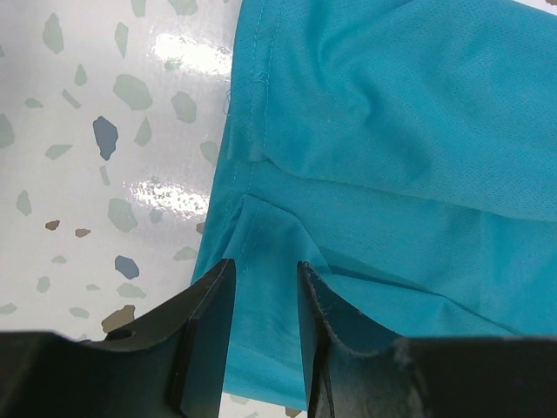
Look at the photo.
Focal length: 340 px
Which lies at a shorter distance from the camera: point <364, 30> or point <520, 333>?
point <364, 30>
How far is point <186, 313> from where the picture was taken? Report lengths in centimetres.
around 8.7 cm
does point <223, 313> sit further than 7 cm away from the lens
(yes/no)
yes
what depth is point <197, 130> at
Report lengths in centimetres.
around 17.5 cm
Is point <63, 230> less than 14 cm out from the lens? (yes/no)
no
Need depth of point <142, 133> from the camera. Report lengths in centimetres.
around 17.5 cm
